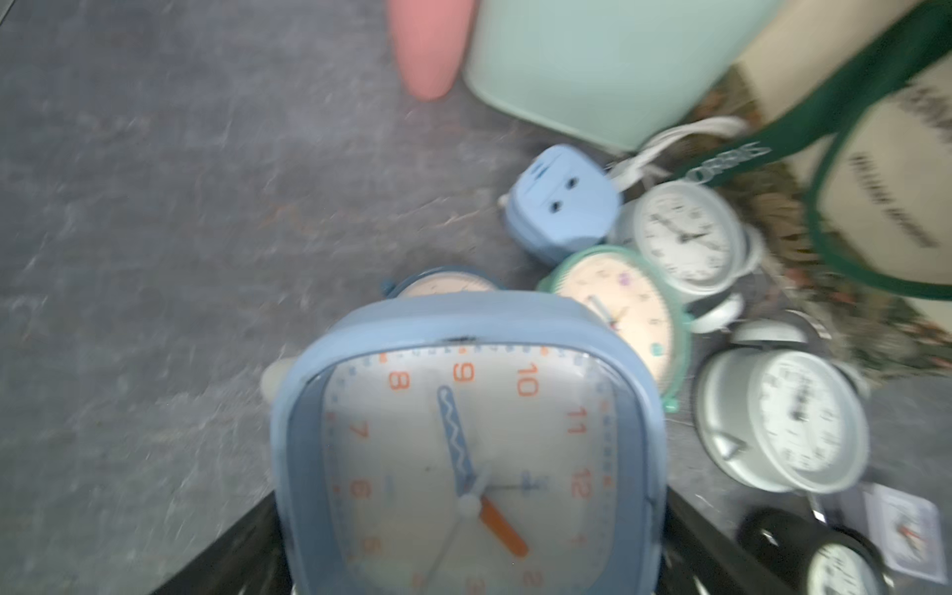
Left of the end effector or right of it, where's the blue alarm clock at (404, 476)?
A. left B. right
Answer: A
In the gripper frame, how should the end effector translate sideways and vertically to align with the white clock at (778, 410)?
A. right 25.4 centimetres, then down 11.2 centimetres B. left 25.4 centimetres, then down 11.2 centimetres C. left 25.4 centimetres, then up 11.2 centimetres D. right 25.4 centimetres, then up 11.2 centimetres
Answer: A
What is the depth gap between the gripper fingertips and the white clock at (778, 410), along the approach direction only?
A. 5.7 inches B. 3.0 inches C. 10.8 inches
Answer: A
